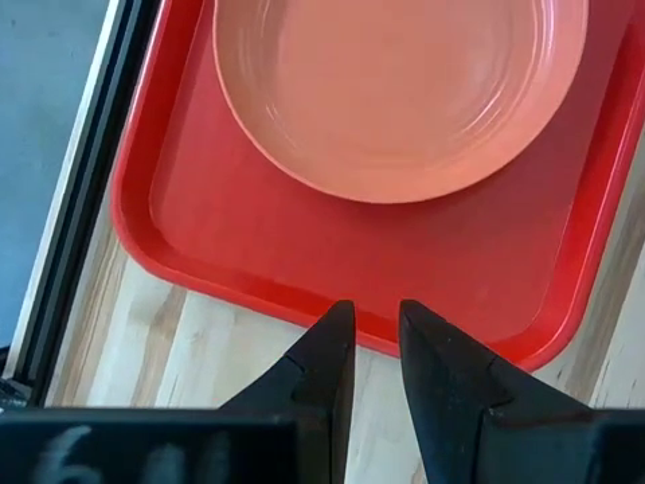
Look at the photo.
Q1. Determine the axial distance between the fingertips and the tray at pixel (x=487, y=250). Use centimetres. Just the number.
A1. 20

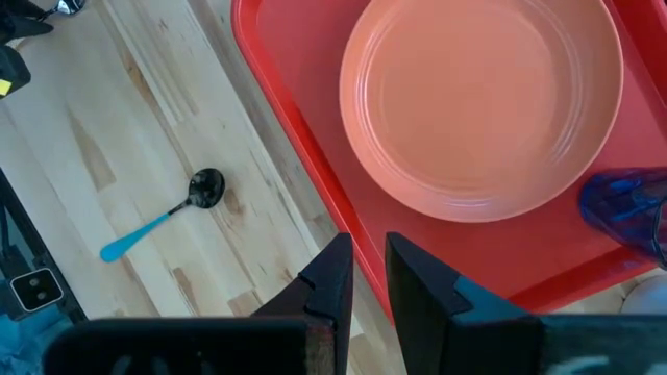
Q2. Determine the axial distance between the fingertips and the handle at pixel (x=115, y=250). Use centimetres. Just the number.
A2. 26

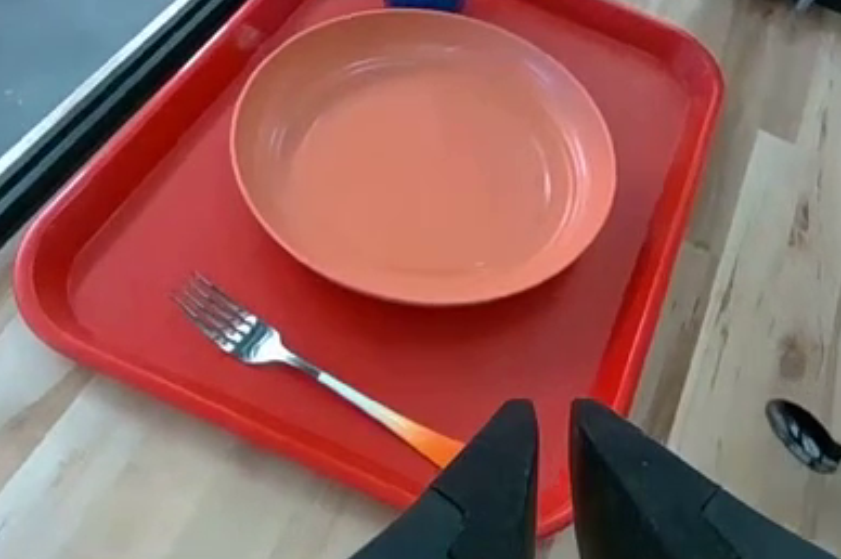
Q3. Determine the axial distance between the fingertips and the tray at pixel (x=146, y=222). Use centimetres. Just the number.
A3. 33

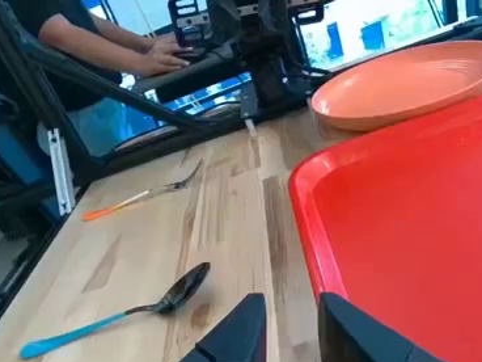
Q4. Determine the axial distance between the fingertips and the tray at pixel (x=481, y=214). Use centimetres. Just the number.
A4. 23

